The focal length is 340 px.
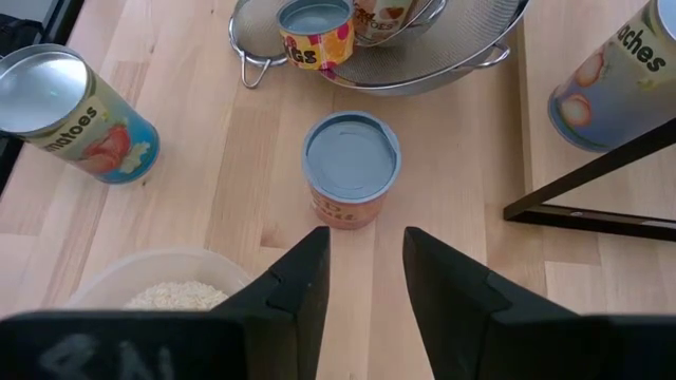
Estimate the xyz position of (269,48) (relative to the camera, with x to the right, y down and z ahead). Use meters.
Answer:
(-0.065, -0.134, 0.320)

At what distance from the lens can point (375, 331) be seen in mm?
264

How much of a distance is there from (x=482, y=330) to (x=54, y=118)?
0.862 feet

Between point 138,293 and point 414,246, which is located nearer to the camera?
point 414,246

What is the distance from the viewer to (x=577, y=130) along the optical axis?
256 mm

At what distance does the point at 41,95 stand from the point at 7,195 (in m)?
0.15

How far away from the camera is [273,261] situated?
0.28 meters

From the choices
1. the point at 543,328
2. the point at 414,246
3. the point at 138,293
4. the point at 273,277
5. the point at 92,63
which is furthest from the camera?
the point at 92,63

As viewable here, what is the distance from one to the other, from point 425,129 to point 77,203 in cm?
31.6

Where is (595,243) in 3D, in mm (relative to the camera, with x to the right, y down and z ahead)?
(215, 44, 286)

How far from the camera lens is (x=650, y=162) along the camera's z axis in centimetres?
26.3

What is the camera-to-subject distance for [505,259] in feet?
0.92

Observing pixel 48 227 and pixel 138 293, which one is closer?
pixel 138 293

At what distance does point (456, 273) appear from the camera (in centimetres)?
7.5

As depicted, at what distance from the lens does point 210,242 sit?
0.28 m

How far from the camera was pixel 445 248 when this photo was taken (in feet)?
0.29

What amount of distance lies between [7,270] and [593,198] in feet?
1.52

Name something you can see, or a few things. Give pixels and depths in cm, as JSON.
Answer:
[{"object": "tomato-labelled can", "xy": [72, 114], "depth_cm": 21.7}, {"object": "short blue-topped can", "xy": [350, 169], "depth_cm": 22.1}]
